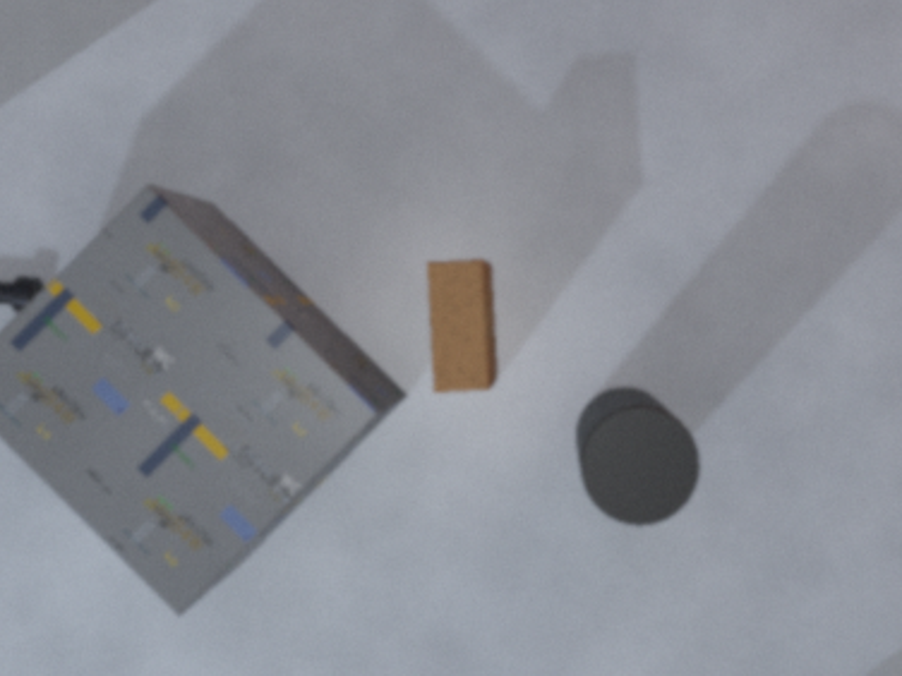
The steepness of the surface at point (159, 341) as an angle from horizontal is 0°.
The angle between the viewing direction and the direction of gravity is 5°.
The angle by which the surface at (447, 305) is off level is 0°.
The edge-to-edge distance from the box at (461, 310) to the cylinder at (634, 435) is 3.0 cm.
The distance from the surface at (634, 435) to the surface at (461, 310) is 6.5 cm.
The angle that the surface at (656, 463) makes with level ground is 0°.
